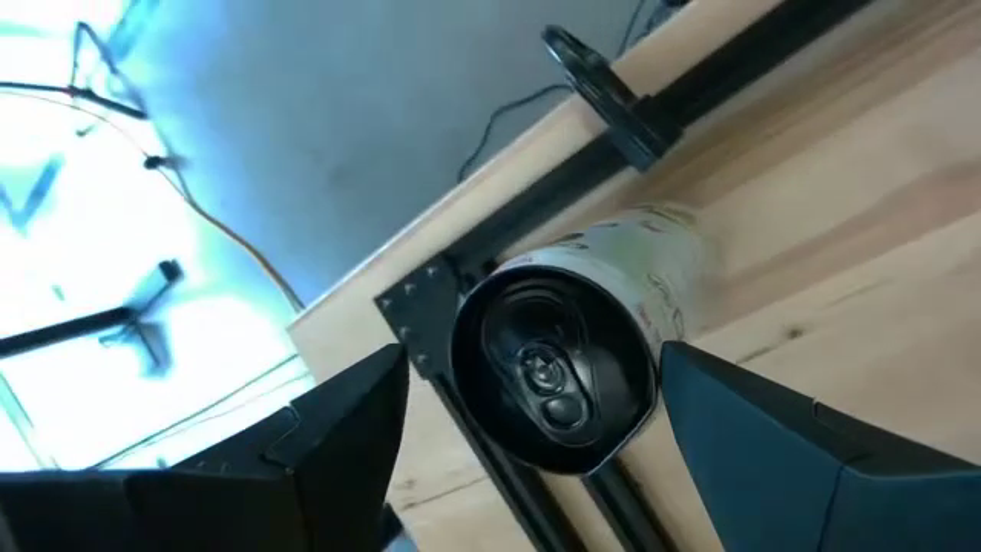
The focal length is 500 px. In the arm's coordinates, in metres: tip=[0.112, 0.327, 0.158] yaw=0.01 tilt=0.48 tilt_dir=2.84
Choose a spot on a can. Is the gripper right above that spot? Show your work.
Can: pixel (570, 316)
Going straight down, the gripper lands at: (553, 353)
Error right in the picture: about 0.004 m
Error up in the picture: about 0.009 m
Picture right, in the arm's axes = (cos(yaw), sin(yaw)) = (cos(0.01), sin(0.01)) = (1.000, 0.010)
Picture up, in the arm's axes = (-sin(yaw), cos(yaw)) = (-0.010, 1.000)
Move = error right * picture right + error up * picture up = 0.004 * (1.000, 0.010) + 0.009 * (-0.010, 1.000) = (0.004, 0.009) m
Target = tip + move = (0.112, 0.327) + (0.004, 0.009) = (0.116, 0.336) m
Length of the move = sqrt(0.004^2 + 0.009^2) = 0.010 m
Lined up (within 0.02 m)? 0.010 < 0.02, so yes
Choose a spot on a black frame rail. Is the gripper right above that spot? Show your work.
Black frame rail: pixel (417, 304)
Going straight down, the gripper lands at: (553, 353)
Error right in the picture: about -0.134 m
Error up in the picture: about -0.035 m, after correcting for the viewing angle (in raw pixels, the point is above the landing spot)
Picture right, in the arm's axes = (cos(yaw), sin(yaw)) = (cos(0.01), sin(0.01)) = (1.000, 0.010)
Picture up, in the arm's axes = (-sin(yaw), cos(yaw)) = (-0.010, 1.000)
Move = error right * picture right + error up * picture up = -0.134 * (1.000, 0.010) + (-0.035) * (-0.010, 1.000) = (-0.134, -0.036) m
Target = tip + move = (0.112, 0.327) + (-0.134, -0.036) = (-0.022, 0.291) m
Length of the move = sqrt((-0.134)^2 + (-0.036)^2) = 0.139 m
Lined up (within 0.02 m)? 0.139 >= 0.02, so no
